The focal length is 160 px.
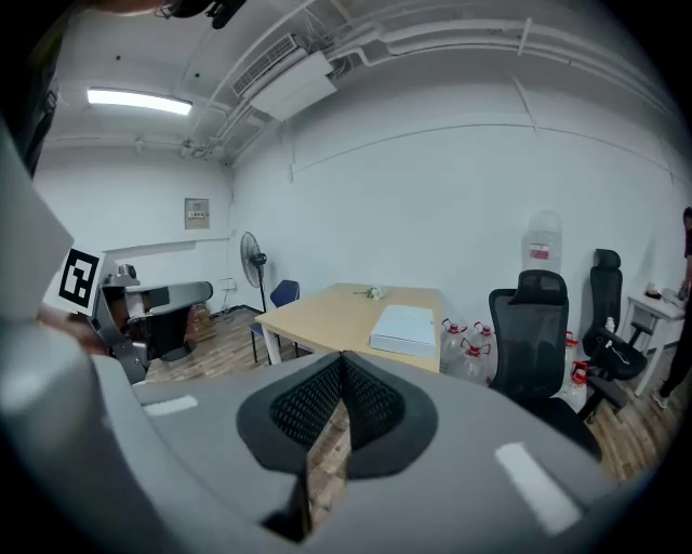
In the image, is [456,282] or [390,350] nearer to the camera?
[390,350]

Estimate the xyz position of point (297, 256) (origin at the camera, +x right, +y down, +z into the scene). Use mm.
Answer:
(-566, -194, 1979)

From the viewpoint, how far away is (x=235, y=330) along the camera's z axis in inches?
84.37

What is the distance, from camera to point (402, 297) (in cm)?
115.7

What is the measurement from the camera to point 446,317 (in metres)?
1.241

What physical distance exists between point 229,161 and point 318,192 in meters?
2.389

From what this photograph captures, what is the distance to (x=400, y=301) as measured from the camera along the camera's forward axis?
1083mm

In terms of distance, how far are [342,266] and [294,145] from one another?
1.686 metres

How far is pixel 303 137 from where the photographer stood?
1.665 metres

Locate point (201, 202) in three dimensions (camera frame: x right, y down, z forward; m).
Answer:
(-2.491, -1.225, 2.211)

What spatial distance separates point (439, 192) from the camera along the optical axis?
1113mm

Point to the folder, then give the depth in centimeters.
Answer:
[406, 328], 61.0 centimeters

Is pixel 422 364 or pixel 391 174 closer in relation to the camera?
pixel 422 364

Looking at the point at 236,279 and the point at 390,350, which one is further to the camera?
the point at 236,279

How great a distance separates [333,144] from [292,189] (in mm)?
729

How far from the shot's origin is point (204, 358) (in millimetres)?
1447

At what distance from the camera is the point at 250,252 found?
2.000 m

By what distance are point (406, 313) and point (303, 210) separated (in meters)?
1.608
